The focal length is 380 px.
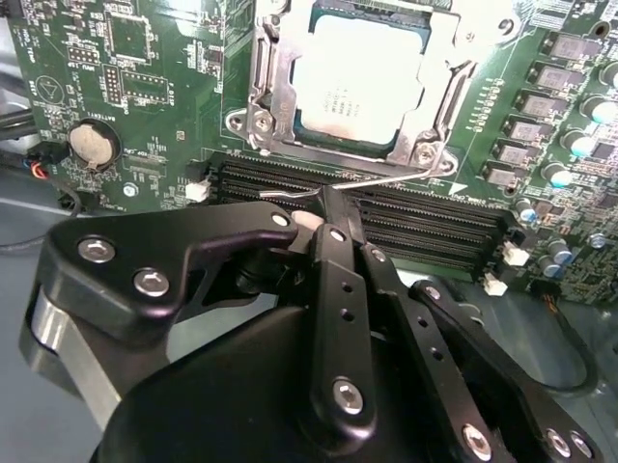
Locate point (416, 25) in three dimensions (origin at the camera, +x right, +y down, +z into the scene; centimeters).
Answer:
(3.8, -7.2, 13.4)

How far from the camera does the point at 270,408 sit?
6.3cm

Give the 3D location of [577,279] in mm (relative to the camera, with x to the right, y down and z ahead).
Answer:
(142, 26, 199)

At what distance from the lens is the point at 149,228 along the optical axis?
0.082 meters

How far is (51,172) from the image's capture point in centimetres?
19.6

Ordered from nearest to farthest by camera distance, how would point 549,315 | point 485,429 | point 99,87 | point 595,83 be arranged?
1. point 485,429
2. point 595,83
3. point 99,87
4. point 549,315

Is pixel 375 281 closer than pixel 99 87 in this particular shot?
Yes

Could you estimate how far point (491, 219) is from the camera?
17.9cm

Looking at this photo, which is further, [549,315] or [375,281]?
[549,315]

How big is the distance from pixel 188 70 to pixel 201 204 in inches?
2.28

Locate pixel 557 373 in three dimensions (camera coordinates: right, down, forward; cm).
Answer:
(11.2, 6.4, 16.9)

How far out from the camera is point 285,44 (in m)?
0.142

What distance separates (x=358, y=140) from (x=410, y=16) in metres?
0.049

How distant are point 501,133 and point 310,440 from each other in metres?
0.147

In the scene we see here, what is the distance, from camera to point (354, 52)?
0.458 feet

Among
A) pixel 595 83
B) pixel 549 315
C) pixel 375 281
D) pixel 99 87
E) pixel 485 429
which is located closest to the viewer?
pixel 485 429

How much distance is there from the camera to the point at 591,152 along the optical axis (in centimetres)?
15.9

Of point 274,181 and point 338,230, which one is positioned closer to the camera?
point 338,230

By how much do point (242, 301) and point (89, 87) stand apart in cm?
12.8

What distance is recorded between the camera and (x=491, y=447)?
67 millimetres

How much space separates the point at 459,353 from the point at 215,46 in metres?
0.140

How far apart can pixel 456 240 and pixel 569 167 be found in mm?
57

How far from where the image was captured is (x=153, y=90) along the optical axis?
0.164 metres
